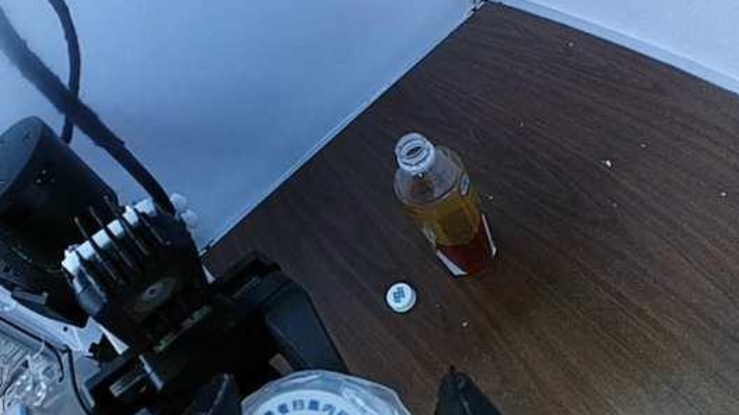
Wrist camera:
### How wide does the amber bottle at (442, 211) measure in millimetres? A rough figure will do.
62

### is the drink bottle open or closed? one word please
open

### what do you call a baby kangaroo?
a joey

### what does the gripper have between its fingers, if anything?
something with a round white top and blue writing

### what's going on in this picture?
a robot's camera looks down at a dark wood-grain surface with a clear drink bottle and a small white cap on it, with black robot parts and a white round-topped object in the foreground.

